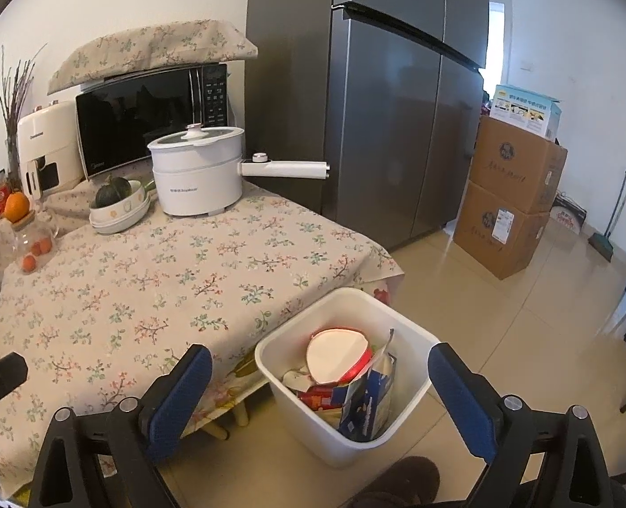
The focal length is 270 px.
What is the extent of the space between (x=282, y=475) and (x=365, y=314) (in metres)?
0.366

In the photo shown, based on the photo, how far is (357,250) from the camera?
0.489m

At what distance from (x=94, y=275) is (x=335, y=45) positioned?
2.390ft

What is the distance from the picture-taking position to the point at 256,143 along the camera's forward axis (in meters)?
1.005

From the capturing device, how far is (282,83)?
0.740 meters

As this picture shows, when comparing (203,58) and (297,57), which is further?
(297,57)

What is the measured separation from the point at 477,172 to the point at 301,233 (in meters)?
0.875

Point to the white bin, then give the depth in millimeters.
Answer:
[401,415], 282 millimeters

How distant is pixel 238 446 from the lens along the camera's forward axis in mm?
447

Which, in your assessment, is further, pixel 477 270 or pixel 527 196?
pixel 477 270

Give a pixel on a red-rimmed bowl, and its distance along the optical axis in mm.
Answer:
(337, 355), 440 mm

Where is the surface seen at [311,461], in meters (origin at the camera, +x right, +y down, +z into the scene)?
(-0.006, 0.413, 0.432)

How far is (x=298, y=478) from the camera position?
15.71 inches

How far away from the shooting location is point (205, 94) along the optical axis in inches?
25.27

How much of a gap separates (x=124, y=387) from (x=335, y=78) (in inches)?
28.40

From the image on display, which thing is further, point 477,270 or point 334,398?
point 477,270

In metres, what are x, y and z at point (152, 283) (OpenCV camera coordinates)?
(-0.266, 0.045, 0.394)

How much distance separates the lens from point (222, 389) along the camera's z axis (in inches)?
13.99

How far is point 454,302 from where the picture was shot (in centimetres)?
82.7
